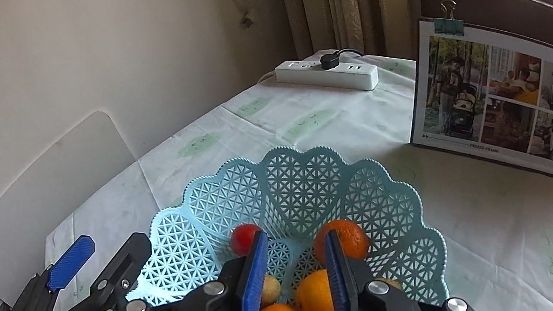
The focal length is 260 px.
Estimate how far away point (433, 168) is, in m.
0.249
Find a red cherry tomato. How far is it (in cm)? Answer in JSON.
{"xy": [242, 235], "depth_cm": 20.2}
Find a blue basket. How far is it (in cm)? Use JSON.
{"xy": [289, 192], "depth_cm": 23.1}
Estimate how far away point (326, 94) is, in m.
0.403
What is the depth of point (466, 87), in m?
0.222
